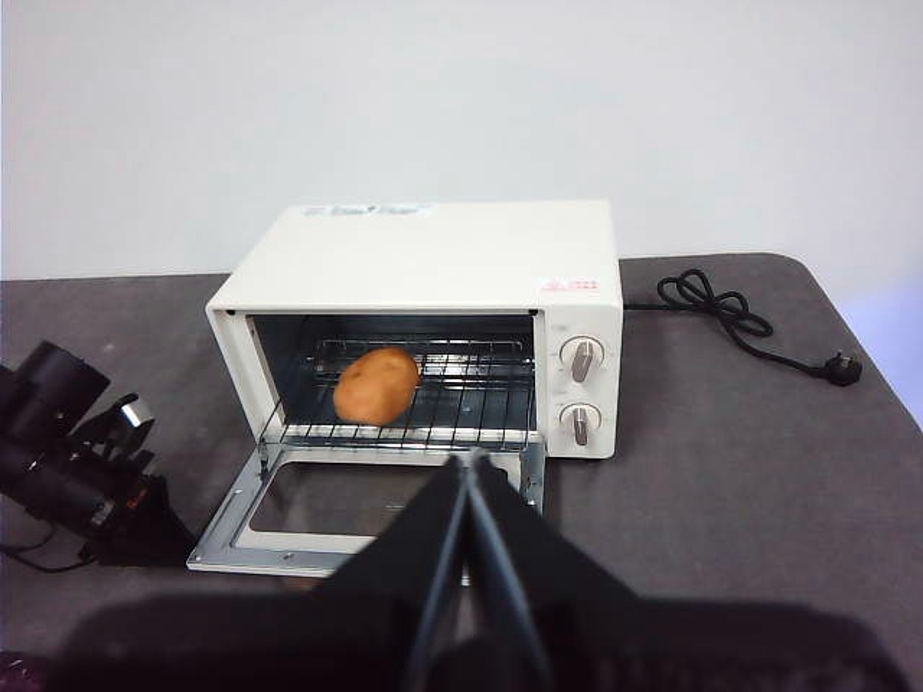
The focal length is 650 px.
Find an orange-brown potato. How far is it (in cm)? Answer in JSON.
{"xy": [372, 392], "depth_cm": 57.9}
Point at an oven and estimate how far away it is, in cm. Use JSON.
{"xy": [498, 294], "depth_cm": 54.8}
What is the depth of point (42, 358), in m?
0.481
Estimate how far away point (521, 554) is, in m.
0.090
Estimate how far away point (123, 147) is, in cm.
92.8
